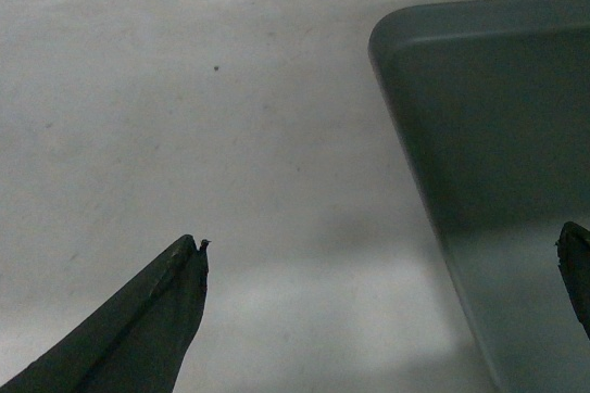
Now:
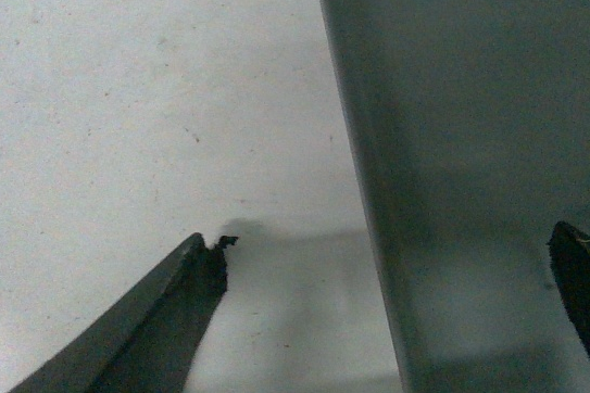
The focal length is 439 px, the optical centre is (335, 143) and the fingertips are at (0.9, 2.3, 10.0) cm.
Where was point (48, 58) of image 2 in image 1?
[191, 121]
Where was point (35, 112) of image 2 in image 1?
[189, 155]
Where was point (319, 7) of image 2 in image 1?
[374, 76]
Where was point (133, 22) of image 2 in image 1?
[244, 95]
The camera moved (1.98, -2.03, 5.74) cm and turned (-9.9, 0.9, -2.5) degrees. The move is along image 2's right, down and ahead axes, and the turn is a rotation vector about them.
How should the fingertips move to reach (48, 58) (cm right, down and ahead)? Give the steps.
Same point in image 1: (191, 121)
Lens distortion: small
Corrected for the turn = (191, 121) rotated by (9.9, -0.9, 2.5) degrees = (182, 37)
Shift in x = 182 - 48 = 134 px
Pixels from centre = 182 - 335 = -153 px
Depth = (focal length × move right - pixels from centre × move ahead) / shift = (439 × 1.98 - (-153) × 5.74) / 134 = (869.22 - (-878.22)) / 134 = 1747.44 / 134 = 13.0 cm
Right of the camera = (x - centre x) × depth / focal length = (48 - 335) × 13.0 / 439 = -8.5 cm
Down from the camera = (y - centre y) × depth / focal length = (58 - 143) × 13.0 / 439 = -2.5 cm
From the fingertips = (right, down, depth) - fingertips = (-8.5, -2.5, 13.0) - (0.9, 2.3, 10.0) = (-9.4, -4.8, 3.0) cm
Between the fingers? no
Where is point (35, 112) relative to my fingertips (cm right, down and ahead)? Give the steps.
Same point in image 1: (189, 155)
Lens distortion: small
Corrected for the turn = (189, 155) rotated by (9.9, -0.9, 2.5) degrees = (181, 72)
Shift in x = 181 - 35 = 146 px
Pixels from centre = 181 - 335 = -154 px
Depth = (focal length × move right - pixels from centre × move ahead) / shift = (439 × 1.98 - (-154) × 5.74) / 146 = (869.22 - (-883.96)) / 146 = 1753.18 / 146 = 12.0 cm
Right of the camera = (x - centre x) × depth / focal length = (35 - 335) × 12.0 / 439 = -8.2 cm
Down from the camera = (y - centre y) × depth / focal length = (112 - 143) × 12.0 / 439 = -0.8 cm
From the fingertips = (right, down, depth) - fingertips = (-8.2, -0.8, 12.0) - (0.9, 2.3, 10.0) = (-9.1, -3.1, 2.0) cm
Between the fingers? no
